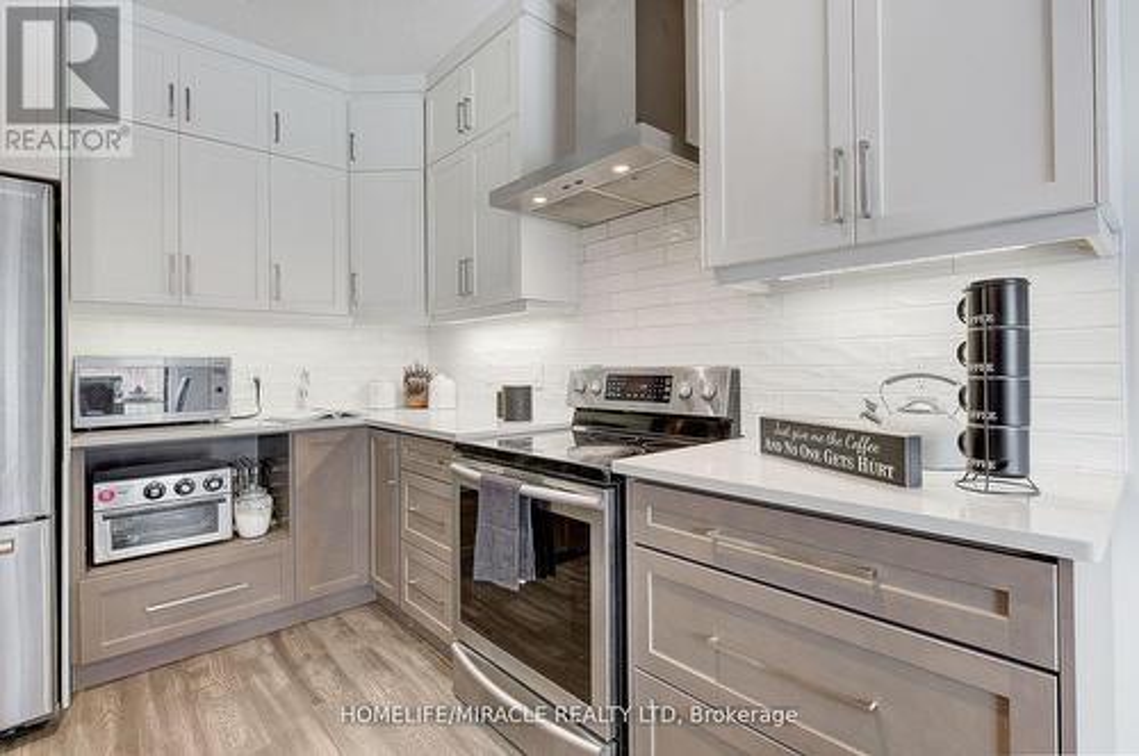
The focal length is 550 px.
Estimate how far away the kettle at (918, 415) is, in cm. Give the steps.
Edges: (859, 417), (963, 417)
Real span ≈ 23.2 cm
Span in the image = 963 - 859 = 104 px
Distance from the camera = focal length · real span / span in the image = 550 · 23.2 / 104 = 122.7 cm
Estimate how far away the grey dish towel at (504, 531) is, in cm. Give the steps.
Edges: (508, 478), (503, 588)
Real span ≈ 32.9 cm
Span in the image = √((508 - 503)² + (588 - 478)²) = 110 px
Distance from the camera = focal length · real span / span in the image = 550 · 32.9 / 110 = 164.5 cm
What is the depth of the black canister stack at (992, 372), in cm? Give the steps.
Edges: (995, 277), (998, 493)
Real span ≈ 39.2 cm
Span in the image = √((998 - 995)² + (493 - 277)²) = 216 px
Distance from the camera = focal length · real span / span in the image = 550 · 39.2 / 216 = 99.8 cm
